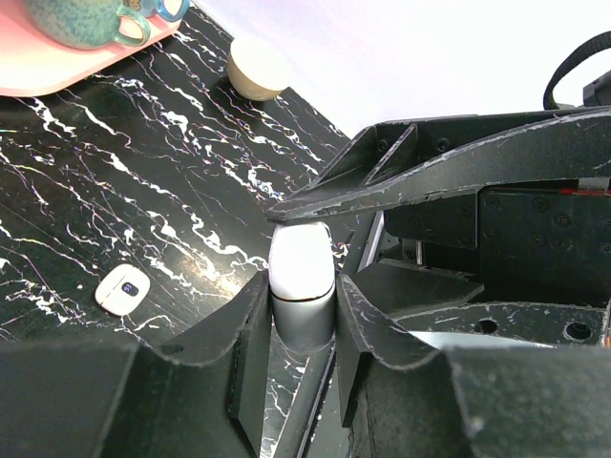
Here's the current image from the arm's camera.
What depth would a depth sensor at the camera report for pixel <517, 129>? No need to be exact.
13 centimeters
How far off is pixel <181, 114> from whoever took this picture? No need to be exact.
57 centimeters
Say which is nearer to the lens: pixel <91, 46> or pixel <228, 38>.
Pixel <91, 46>
What's nearer the camera in this picture, pixel <509, 43> or pixel <337, 102>?
Pixel <509, 43>
Kindly provide the distance between pixel <337, 102> and pixel <509, 43>. No need to be exact.
34 centimeters
From the camera, how far is pixel <220, 96>? No need to be exact.
63 centimeters
If you measured straight from pixel <91, 46> to pixel <517, 129> with a ruler, what would you get? No need to be exact.
54 centimeters
